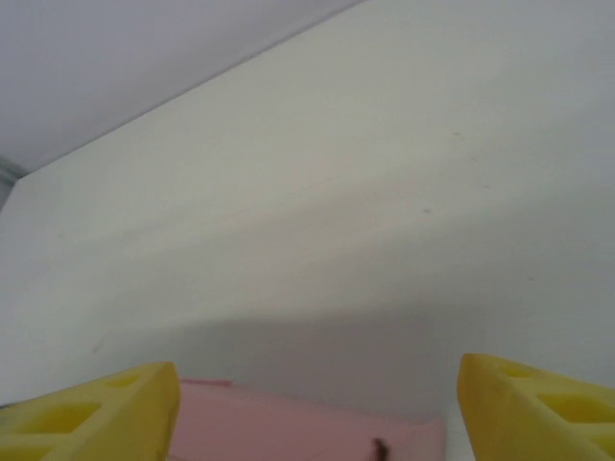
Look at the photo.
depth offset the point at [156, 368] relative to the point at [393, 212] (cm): -20.6
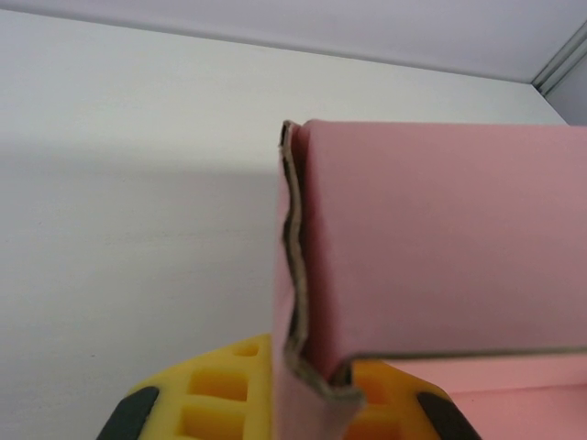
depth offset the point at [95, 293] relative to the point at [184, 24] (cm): -20.2
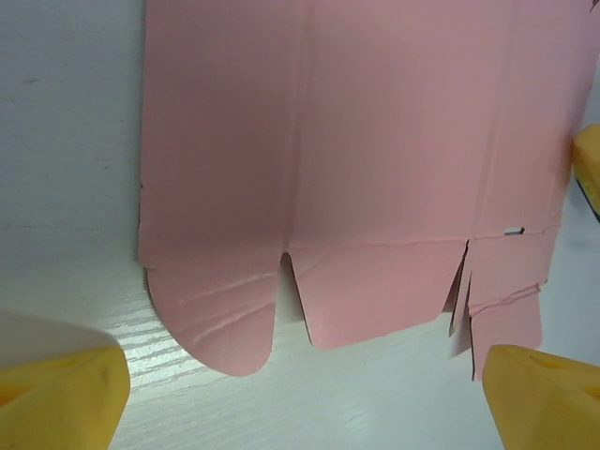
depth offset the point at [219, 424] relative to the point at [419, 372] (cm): -7.2
